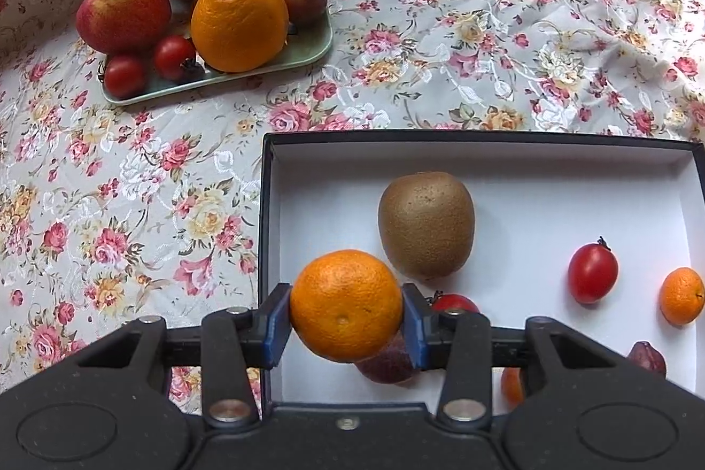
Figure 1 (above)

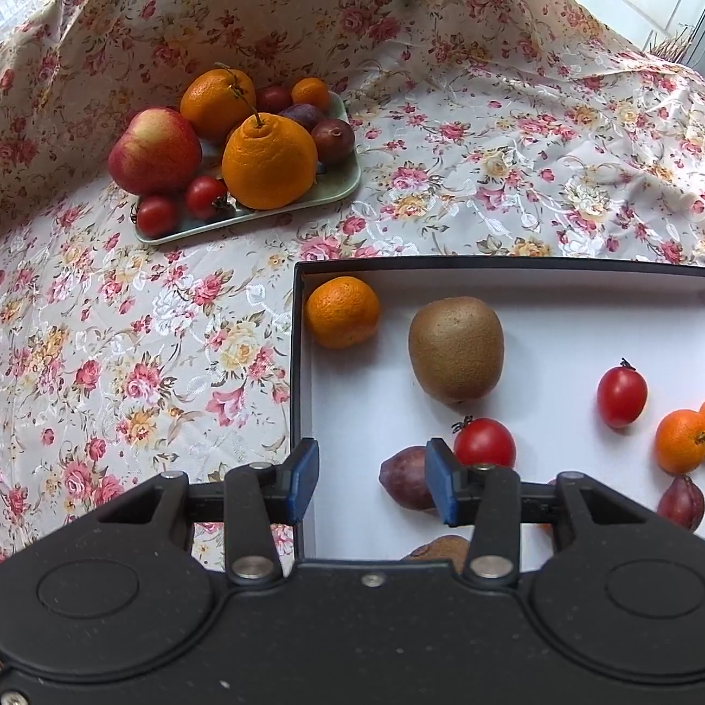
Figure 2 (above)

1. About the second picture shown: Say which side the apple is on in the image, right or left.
Left.
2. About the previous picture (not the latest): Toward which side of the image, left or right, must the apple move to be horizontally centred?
Right.
